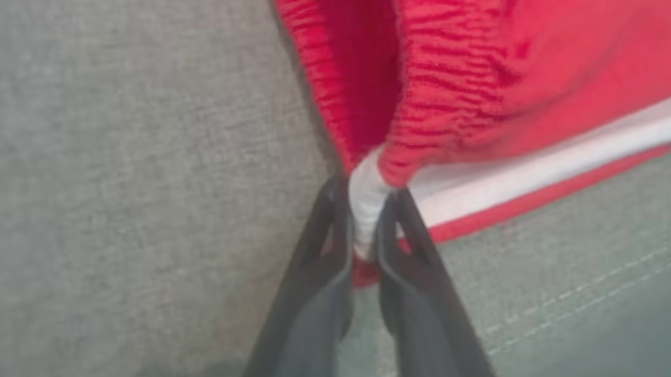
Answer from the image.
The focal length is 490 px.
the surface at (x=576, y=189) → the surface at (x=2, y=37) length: 15.4 centimetres
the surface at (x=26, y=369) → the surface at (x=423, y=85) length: 10.0 centimetres
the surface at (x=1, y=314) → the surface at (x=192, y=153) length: 5.0 centimetres
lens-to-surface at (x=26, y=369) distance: 10.6 centimetres
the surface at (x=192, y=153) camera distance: 11.8 centimetres
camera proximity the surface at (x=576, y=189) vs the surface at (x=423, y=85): the surface at (x=423, y=85)
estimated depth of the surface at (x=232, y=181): 12.0 centimetres
